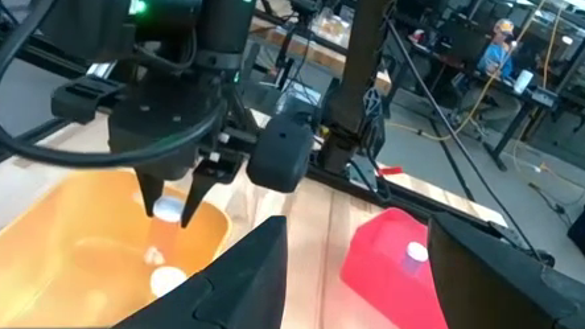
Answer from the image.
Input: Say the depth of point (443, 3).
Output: Close to 4.260 m.
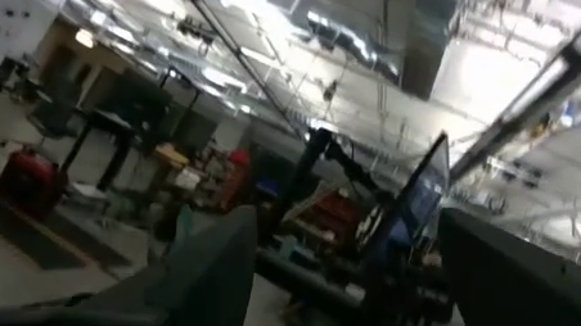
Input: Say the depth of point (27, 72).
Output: Close to 4.488 m.
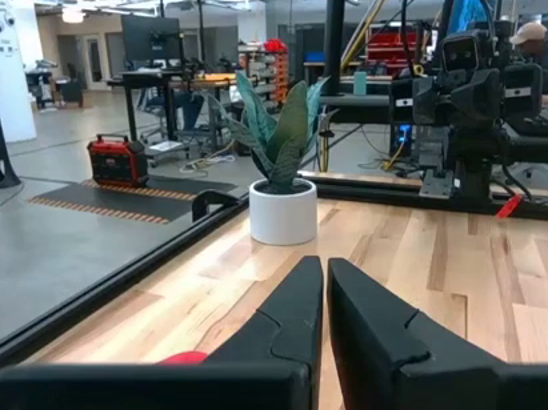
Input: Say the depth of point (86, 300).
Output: Close to 0.410 m.
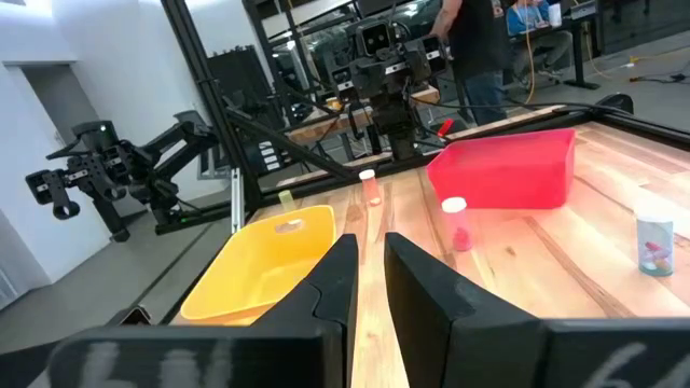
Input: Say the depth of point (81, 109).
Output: Close to 3.924 m.
